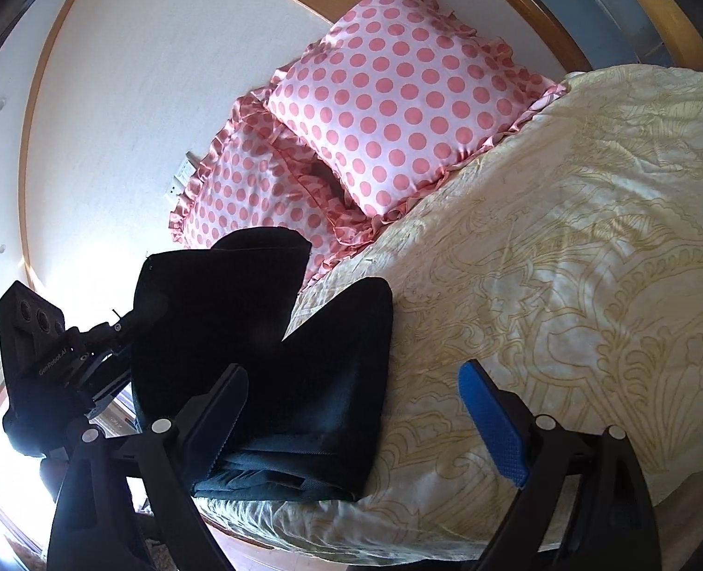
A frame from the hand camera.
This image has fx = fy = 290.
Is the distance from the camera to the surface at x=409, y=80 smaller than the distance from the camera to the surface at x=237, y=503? no
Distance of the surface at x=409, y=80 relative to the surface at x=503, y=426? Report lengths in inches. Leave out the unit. 18.2
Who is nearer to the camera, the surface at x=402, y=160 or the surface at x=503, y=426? surface at x=503, y=426
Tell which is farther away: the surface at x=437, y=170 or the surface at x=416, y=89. surface at x=437, y=170
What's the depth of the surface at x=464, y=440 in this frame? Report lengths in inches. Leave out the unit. 4.3
